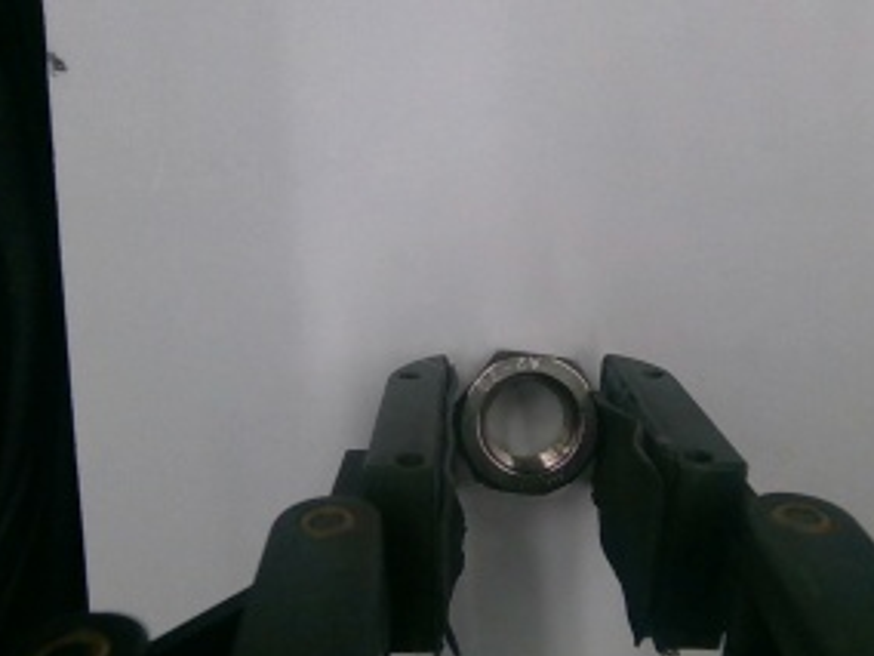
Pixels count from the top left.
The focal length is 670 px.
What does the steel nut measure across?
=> 18 mm
